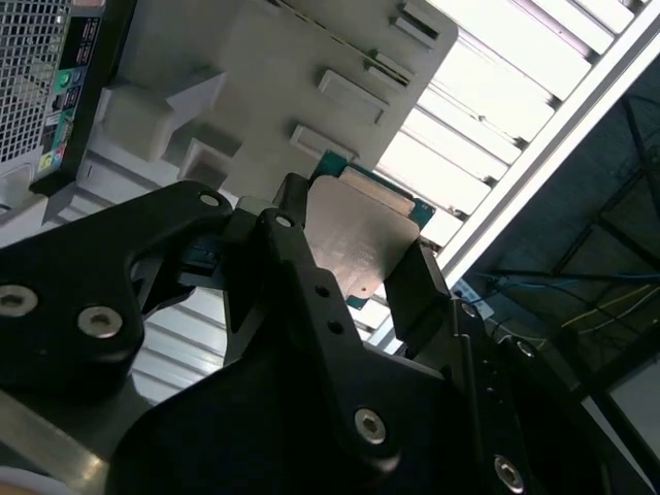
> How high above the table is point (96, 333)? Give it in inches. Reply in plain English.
Its height is 11.7 inches.
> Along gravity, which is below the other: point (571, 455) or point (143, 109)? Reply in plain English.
It's point (143, 109).
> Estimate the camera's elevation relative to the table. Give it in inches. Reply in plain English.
The camera is at 13.5 inches.
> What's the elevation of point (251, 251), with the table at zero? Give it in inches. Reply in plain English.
Its height is 9.9 inches.
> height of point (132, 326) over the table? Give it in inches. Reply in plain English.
It's 11.5 inches up.
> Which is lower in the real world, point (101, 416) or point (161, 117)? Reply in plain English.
Point (161, 117) is lower.
